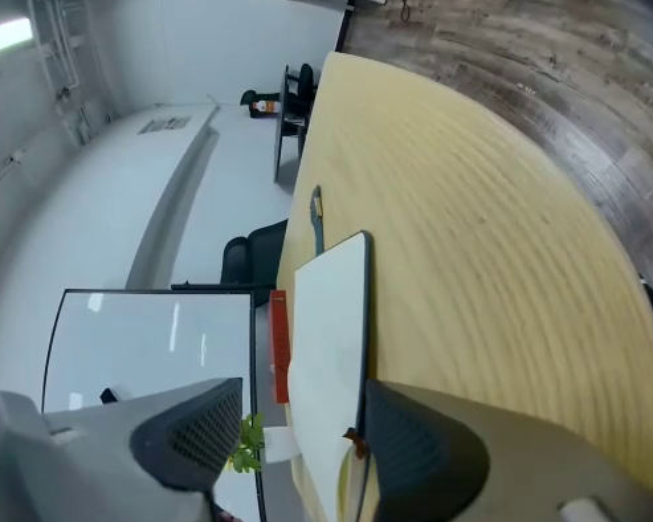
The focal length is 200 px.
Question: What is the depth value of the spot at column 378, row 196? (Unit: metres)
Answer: Around 0.129 m

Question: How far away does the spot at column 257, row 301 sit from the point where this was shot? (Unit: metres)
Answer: Around 0.776 m

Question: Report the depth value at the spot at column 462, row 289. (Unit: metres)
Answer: Around 0.072 m

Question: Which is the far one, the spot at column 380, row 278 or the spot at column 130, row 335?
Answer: The spot at column 130, row 335

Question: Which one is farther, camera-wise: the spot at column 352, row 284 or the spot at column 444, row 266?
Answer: The spot at column 352, row 284

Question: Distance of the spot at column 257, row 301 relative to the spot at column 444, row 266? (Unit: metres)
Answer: Around 0.787 m

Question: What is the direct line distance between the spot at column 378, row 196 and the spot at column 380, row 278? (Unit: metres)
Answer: Around 0.053 m

